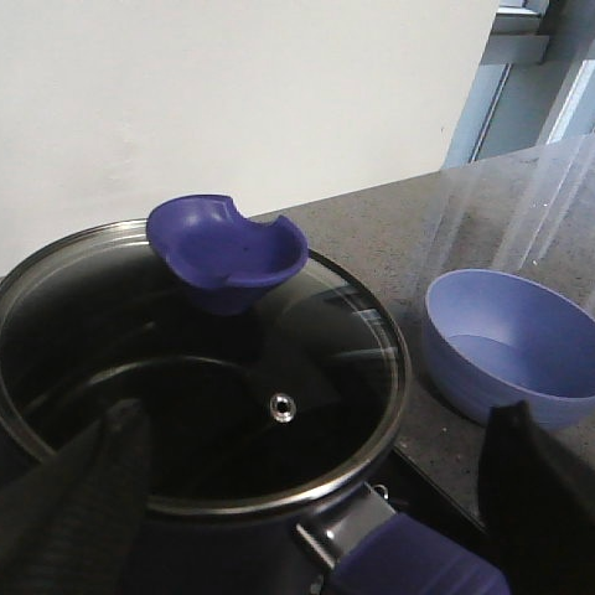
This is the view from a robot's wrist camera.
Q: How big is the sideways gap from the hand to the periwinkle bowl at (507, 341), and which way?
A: Right: 16.0 cm
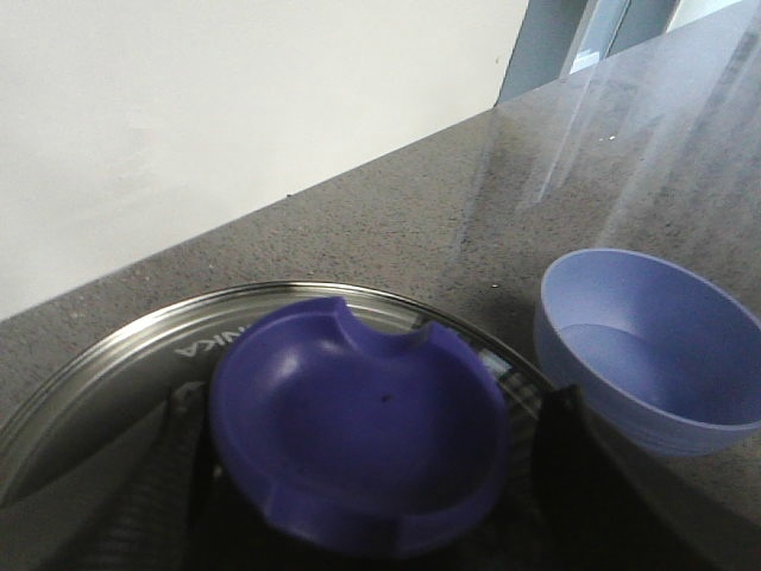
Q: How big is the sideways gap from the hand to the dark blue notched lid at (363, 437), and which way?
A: Left: 0.3 cm
